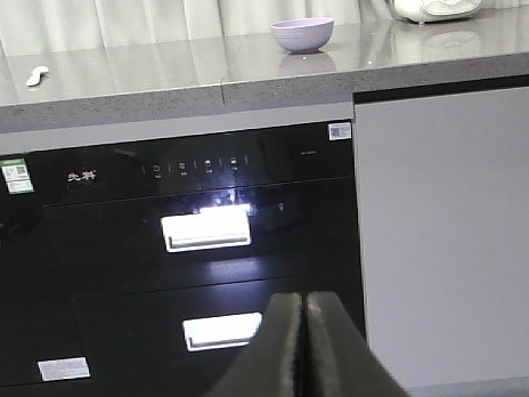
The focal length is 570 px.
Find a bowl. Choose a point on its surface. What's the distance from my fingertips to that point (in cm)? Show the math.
Where the fingertips would meet: pixel (305, 336), depth: about 12.0 cm
Bowl: pixel (299, 34), depth: about 112.7 cm
Ahead = object depth - fingertip depth = 112.7 - 12.0 = 100.7 cm
Right of the fingertips: about -1.1 cm
Down from the fingertips: about -34.5 cm
Straight-line distance = sqrt(ahead^2 + right^2 + down^2) = sqrt(100.7^2 + (-1.1)^2 + (-34.5)^2) = 106.5 cm
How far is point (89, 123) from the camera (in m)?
0.993
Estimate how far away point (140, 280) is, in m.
1.132
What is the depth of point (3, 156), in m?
1.018
